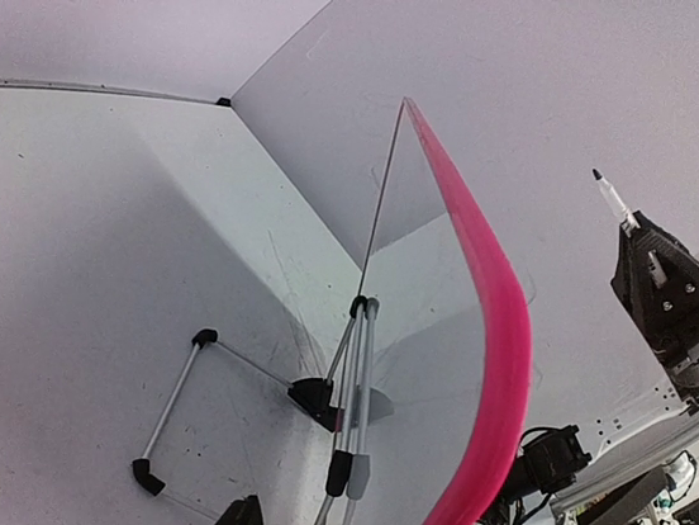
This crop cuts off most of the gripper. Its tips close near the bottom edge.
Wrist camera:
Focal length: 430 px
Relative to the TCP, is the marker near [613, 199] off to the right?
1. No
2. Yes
2. Yes
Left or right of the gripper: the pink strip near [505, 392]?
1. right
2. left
1. right
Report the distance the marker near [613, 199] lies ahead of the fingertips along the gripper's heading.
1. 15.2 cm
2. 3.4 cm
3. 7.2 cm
1. 15.2 cm
